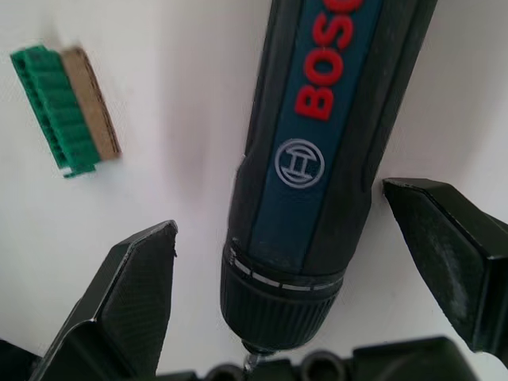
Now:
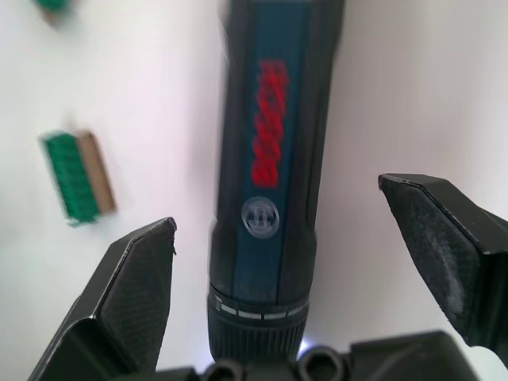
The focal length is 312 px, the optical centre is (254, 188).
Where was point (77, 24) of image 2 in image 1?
out of view
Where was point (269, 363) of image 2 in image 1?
on the gripper
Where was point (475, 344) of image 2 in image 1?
on the gripper
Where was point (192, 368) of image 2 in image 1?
on the gripper
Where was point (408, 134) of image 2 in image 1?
out of view
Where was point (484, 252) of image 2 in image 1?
on the gripper
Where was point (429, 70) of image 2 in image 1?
out of view
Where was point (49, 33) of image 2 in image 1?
out of view
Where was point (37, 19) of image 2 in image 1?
out of view
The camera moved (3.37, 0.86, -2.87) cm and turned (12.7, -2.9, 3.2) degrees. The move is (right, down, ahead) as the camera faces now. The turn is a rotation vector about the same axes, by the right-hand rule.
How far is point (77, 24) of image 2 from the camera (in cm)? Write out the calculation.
Match in image 1: out of view, so can't triangulate
Estimated depth: about 13.9 cm
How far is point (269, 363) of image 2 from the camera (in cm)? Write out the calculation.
Match in image 1: it moves with the camera, so can't triangulate
Estimated depth: about 5.8 cm
